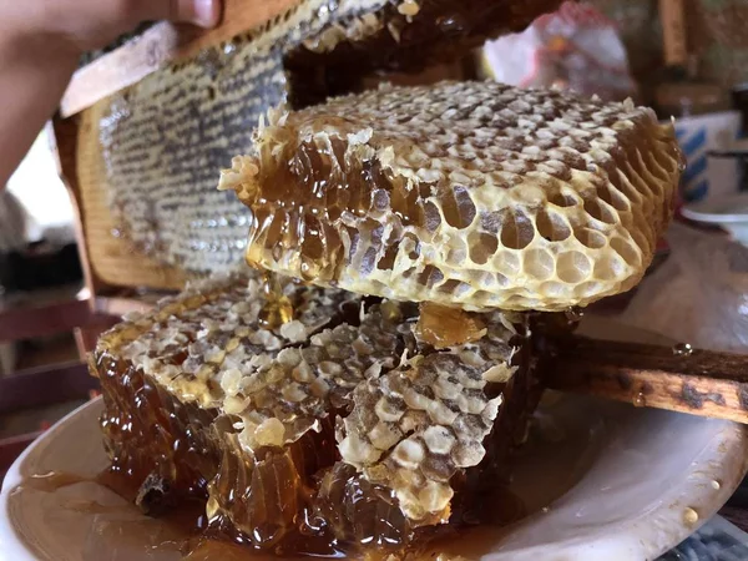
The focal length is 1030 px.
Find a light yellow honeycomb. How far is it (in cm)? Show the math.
Pixel: (463, 195)
Edges: (220, 187), (672, 195)
Size in pixels = sqrt((672 - 220)^2 + (195 - 187)^2) = 452 px
Actual size: about 8.5 cm
Distance = focal length * actual size / size in pixels = 1030 * 8.5 / 452 = 19.4 cm
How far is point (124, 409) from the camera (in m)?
0.225
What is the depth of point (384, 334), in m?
0.212
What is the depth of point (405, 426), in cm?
18.5
